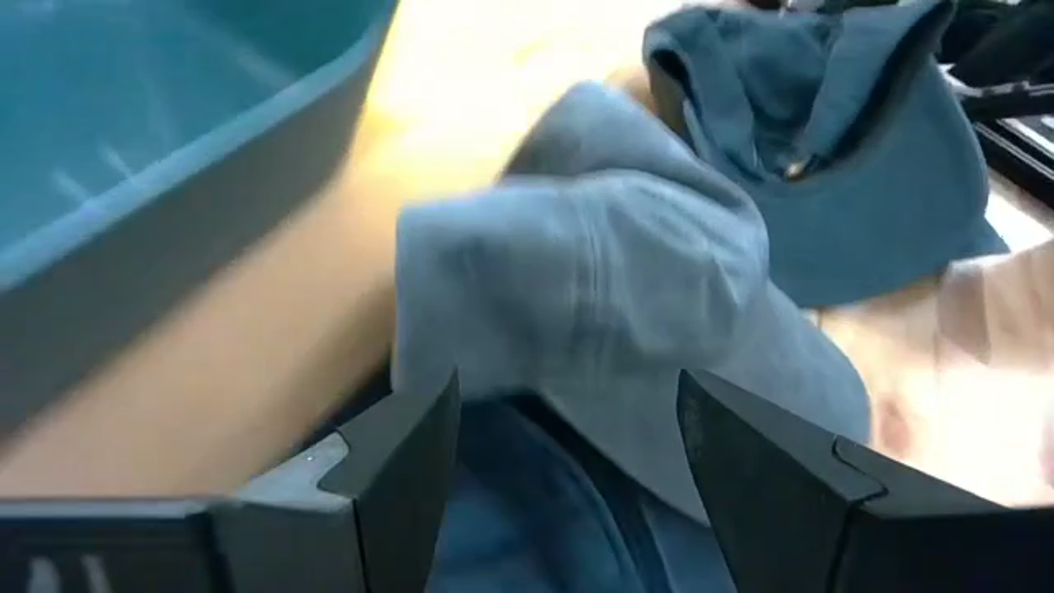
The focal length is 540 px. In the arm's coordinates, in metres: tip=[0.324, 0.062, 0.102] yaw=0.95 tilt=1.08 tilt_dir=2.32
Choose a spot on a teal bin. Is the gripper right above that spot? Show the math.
Teal bin: at (181, 101)
Spot straight below the gripper: (476, 514)
Gap right in the picture: about -0.144 m
Gap up in the picture: about 0.157 m
Picture right, in the arm's axes = (cos(yaw), sin(yaw)) = (cos(0.95), sin(0.95)) = (0.582, 0.813)
Picture up, in the arm's axes = (-sin(yaw), cos(yaw)) = (-0.813, 0.582)
Move = gap right * picture right + gap up * picture up = -0.144 * (0.582, 0.813) + 0.157 * (-0.813, 0.582) = (-0.211, -0.026) m
New position = tip + move = (0.324, 0.062) + (-0.211, -0.026) = (0.113, 0.036) m
Length of the move = sqrt((-0.211)^2 + (-0.026)^2) = 0.213 m
Lined up (within 0.02 m)? 0.213 >= 0.02, so no
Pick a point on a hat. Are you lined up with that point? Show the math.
Hat: at (807, 101)
Spot straight below the gripper: (476, 514)
Gap right in the picture: about 0.208 m
Gap up in the picture: about 0.292 m
Picture right, in the arm's axes = (cos(yaw), sin(yaw)) = (cos(0.95), sin(0.95)) = (0.582, 0.813)
Picture up, in the arm's axes = (-sin(yaw), cos(yaw)) = (-0.813, 0.582)
Move = gap right * picture right + gap up * picture up = 0.208 * (0.582, 0.813) + 0.292 * (-0.813, 0.582) = (-0.116, 0.339) m
New position = tip + move = (0.324, 0.062) + (-0.116, 0.339) = (0.208, 0.401) m
Length of the move = sqrt((-0.116)^2 + 0.339^2) = 0.358 m
Lined up (within 0.02 m)? 0.358 >= 0.02, so no
